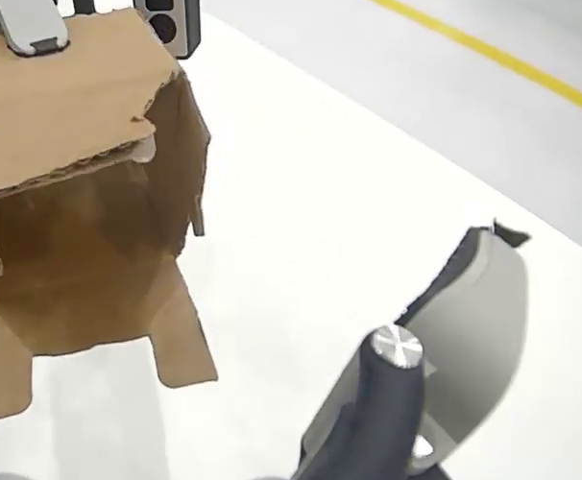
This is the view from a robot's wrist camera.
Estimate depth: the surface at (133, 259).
About 18 centimetres

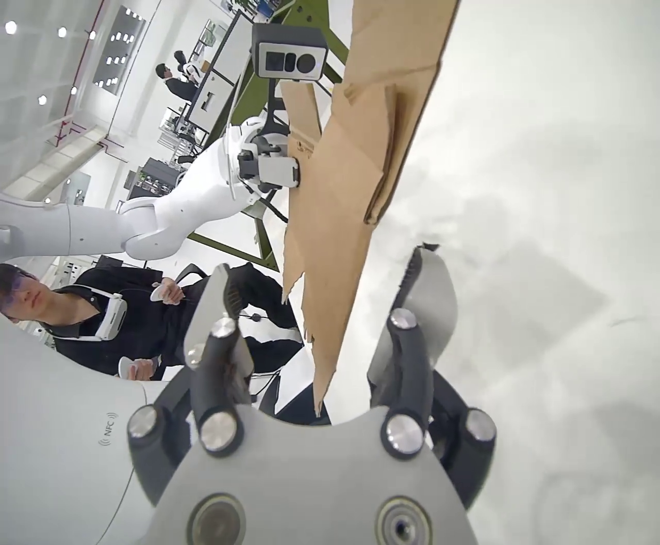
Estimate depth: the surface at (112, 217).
About 41 centimetres

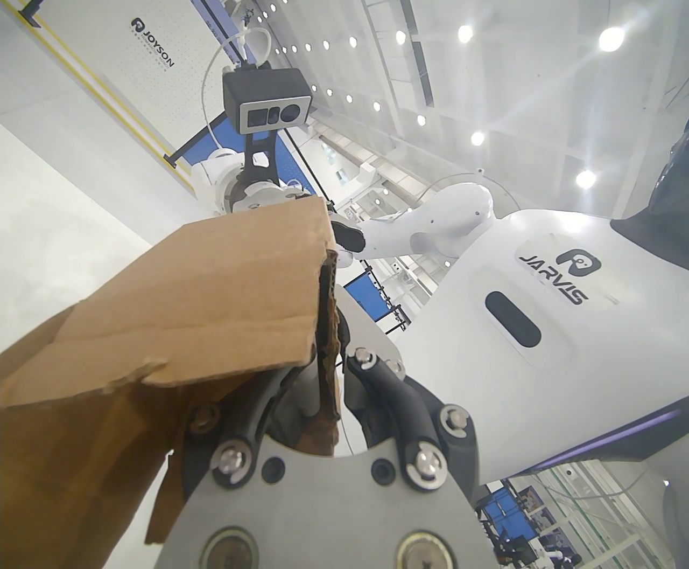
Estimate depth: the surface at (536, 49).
About 299 centimetres

